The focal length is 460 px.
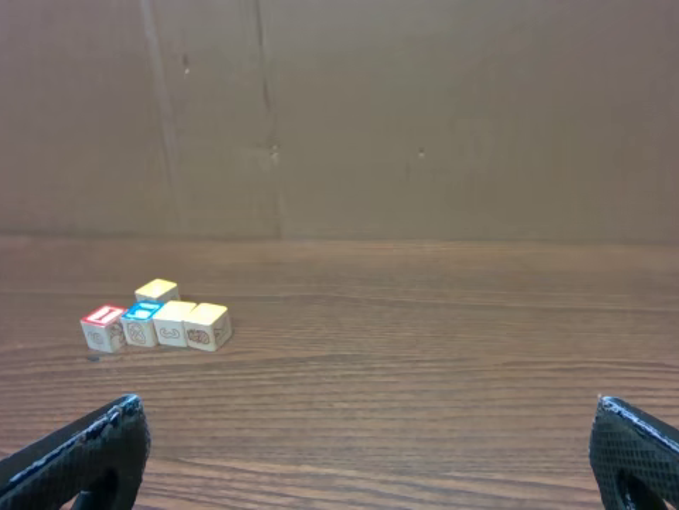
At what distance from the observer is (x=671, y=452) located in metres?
0.068

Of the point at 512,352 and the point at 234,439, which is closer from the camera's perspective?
the point at 234,439

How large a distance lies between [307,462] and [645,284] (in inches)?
16.49

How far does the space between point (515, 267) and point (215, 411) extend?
372mm

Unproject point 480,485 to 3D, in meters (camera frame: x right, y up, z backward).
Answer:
(0.089, -0.145, -0.284)

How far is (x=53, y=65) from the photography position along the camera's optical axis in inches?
23.68

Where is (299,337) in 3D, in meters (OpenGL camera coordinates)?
(-0.037, -0.078, -0.438)

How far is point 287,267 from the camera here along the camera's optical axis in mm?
574

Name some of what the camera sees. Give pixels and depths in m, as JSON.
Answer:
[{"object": "red-and-white cube", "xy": [103, 326], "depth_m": 0.424}, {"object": "cardboard wall", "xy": [371, 115], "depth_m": 0.568}, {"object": "blue cube", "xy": [142, 325], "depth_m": 0.429}]

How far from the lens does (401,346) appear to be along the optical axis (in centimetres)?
41.7

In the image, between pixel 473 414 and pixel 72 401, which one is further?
pixel 72 401

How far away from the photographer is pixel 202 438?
334 millimetres

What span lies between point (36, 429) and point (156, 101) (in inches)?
16.14

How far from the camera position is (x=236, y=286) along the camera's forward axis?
0.535 m

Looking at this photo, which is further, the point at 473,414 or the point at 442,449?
the point at 473,414

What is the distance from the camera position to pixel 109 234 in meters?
0.703

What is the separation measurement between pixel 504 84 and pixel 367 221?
0.795 ft

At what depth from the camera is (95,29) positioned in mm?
573
